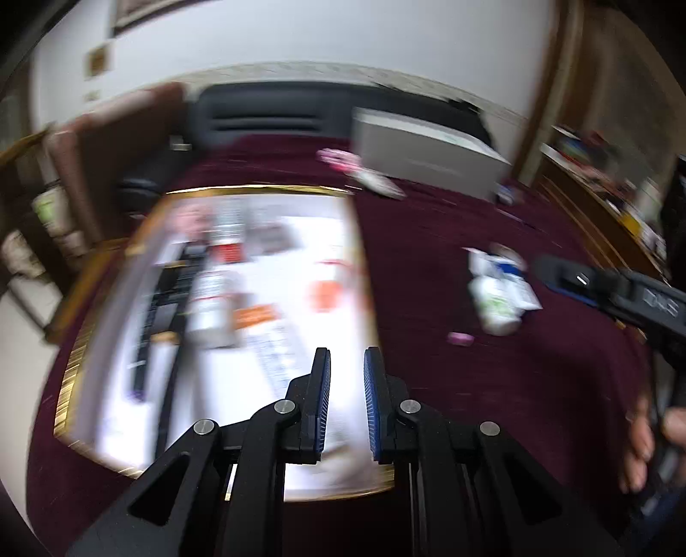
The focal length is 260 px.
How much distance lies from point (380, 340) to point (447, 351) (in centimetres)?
6.4

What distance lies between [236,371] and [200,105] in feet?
5.232

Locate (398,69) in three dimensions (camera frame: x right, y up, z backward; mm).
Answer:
(327, 1339, -1157)

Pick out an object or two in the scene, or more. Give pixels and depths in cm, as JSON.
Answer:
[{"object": "gold-rimmed tray", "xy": [240, 190], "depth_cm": 29.8}]

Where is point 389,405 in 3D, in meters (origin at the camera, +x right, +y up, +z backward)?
(0.015, -0.038, -0.080)

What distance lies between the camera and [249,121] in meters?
1.153

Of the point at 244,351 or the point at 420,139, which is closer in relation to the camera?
the point at 244,351

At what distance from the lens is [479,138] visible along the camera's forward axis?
1253 millimetres

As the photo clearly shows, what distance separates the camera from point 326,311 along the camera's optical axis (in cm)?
23.6

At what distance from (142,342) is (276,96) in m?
1.433

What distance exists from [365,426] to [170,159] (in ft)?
4.749

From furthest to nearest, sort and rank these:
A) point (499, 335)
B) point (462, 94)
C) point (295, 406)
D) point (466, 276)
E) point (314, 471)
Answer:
point (462, 94) > point (466, 276) > point (499, 335) > point (314, 471) > point (295, 406)

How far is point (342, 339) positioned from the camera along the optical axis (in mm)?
218

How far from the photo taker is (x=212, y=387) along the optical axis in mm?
172

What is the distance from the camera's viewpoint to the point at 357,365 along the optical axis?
0.672ft

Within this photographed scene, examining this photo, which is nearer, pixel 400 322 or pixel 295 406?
pixel 295 406

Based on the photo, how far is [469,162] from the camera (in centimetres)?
40.7

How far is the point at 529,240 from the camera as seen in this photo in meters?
0.402
